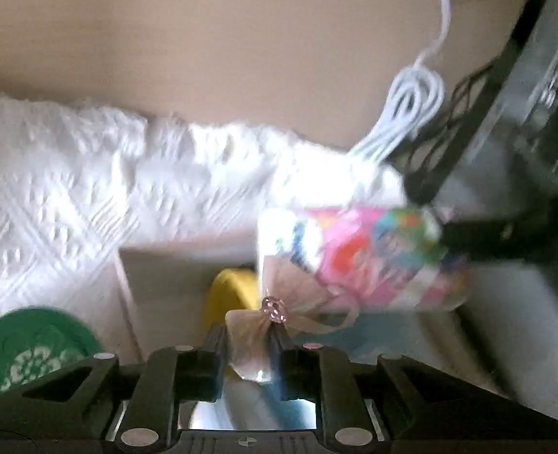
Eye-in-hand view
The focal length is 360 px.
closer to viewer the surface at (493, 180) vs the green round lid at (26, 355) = The green round lid at (26, 355).
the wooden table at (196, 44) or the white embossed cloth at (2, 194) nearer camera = The white embossed cloth.
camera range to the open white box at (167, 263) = 21.5 centimeters.
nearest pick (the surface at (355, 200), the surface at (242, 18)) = The surface at (242, 18).
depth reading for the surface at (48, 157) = 21.4 centimeters.
